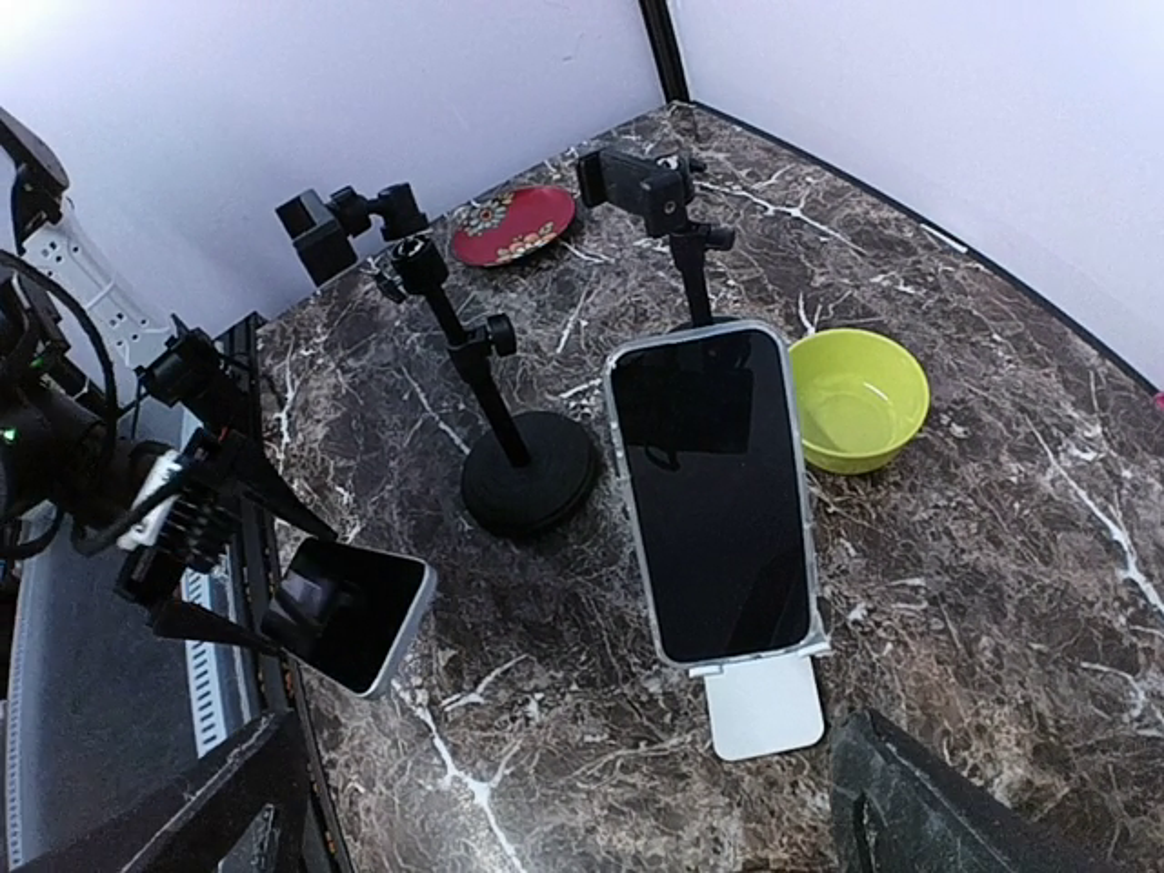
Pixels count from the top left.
1. Which side of the lime-green bowl at 862,390 would you tap to send it toward the middle of the picture, right or left?
(A) right (B) left
A
2. On which side should I place a label so it stays clear of the lime-green bowl at 862,390, right or left?
(A) right (B) left
B
3. Starting your eye at the phone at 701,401 in the image and moving it to the red disc, does your gaze move right or left?
(A) left (B) right
A
4. Suppose I flip the picture like a mirror. Where does the red disc land relative to the phone: left or right?
(A) left (B) right
B
5. In the OpenGL convention, where the camera looks down the negative z axis, which object has a z value nearer to zero, the red disc or the phone?
(A) the phone (B) the red disc
A
